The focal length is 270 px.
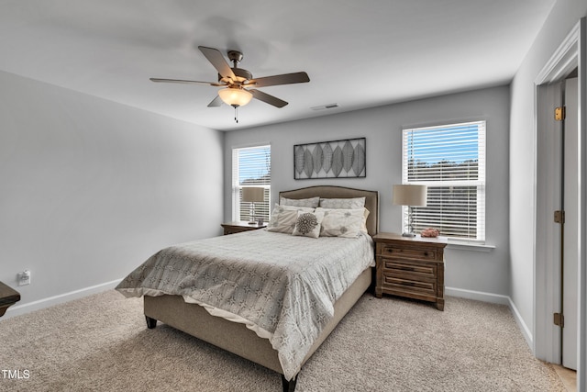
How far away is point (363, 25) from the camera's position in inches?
80.3

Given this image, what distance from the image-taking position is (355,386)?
1.82m

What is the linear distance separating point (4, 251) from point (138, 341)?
1.84m

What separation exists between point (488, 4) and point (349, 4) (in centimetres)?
92

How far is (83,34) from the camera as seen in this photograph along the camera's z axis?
212 cm

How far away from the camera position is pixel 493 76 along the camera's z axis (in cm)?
294

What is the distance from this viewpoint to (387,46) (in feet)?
7.64

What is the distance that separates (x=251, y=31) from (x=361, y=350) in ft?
8.80

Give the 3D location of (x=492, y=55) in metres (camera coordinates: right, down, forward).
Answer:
(1.82, -1.29, 2.49)

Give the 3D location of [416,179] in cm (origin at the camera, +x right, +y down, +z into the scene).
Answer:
(168, -22, 370)

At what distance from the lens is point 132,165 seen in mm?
3945

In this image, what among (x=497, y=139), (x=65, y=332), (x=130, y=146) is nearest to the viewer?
(x=65, y=332)

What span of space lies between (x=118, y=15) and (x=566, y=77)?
10.6ft

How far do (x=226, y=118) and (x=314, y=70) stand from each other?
2.20 meters

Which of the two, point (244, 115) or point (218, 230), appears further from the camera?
point (218, 230)

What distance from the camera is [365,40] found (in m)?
2.24

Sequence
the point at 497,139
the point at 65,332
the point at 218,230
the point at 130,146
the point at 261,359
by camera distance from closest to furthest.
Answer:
the point at 261,359
the point at 65,332
the point at 497,139
the point at 130,146
the point at 218,230

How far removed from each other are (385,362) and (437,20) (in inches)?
101

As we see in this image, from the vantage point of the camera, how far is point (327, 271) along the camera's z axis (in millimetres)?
2232

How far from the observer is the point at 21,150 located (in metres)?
2.91

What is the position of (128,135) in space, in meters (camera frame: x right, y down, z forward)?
(-2.36, -0.87, 3.89)

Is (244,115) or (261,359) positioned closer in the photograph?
(261,359)

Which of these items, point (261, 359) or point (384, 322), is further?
point (384, 322)
